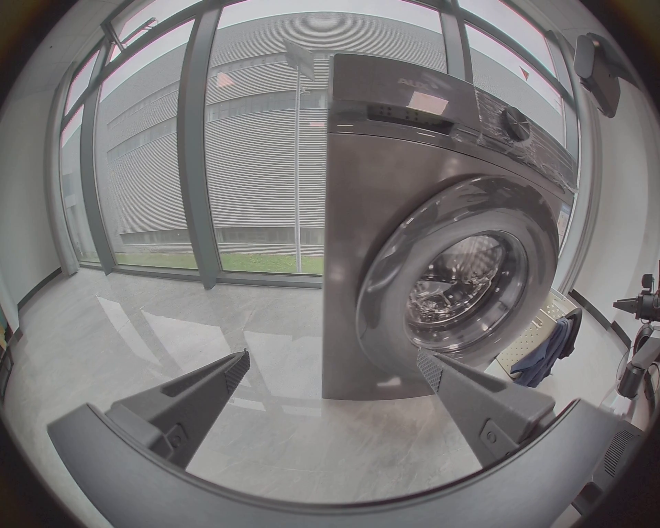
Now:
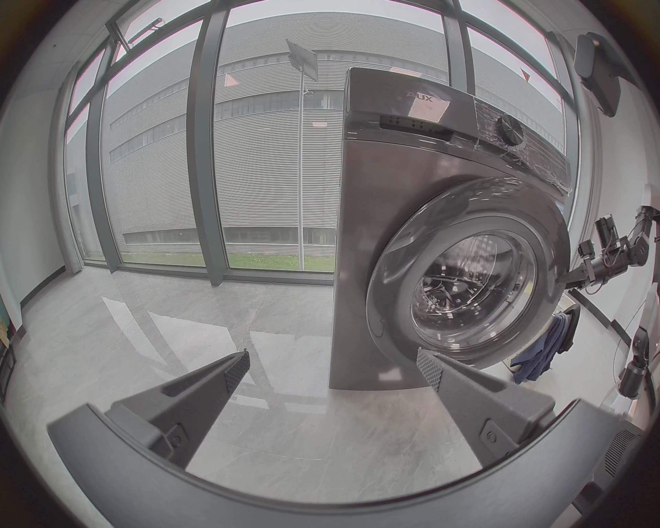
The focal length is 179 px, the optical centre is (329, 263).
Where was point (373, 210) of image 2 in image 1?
[366, 209]
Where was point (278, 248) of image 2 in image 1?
[273, 250]
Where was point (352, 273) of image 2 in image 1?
[346, 276]
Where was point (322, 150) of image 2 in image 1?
[319, 150]
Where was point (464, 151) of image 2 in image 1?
[465, 146]
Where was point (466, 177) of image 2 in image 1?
[468, 174]
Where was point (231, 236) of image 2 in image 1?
[228, 236]
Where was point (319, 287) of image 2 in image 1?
[313, 290]
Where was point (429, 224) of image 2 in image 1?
[428, 225]
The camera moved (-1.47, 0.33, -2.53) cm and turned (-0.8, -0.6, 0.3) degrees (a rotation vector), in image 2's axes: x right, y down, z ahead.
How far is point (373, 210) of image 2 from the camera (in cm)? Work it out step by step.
Same point in image 1: (366, 209)
Lens distortion: small
Without the rotation = (366, 209) rotated by (0.8, 0.6, -0.3) degrees = (368, 206)
Shift in x = 368 - 373 = -5 px, too small to triangulate
Estimated depth: about 27.4 cm
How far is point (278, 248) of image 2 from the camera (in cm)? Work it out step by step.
Same point in image 1: (273, 250)
Lens distortion: small
Without the rotation = (273, 250) rotated by (0.8, 0.6, -0.3) degrees = (275, 248)
Shift in x = 275 - 278 = -3 px, too small to triangulate
Estimated depth: about 112.5 cm
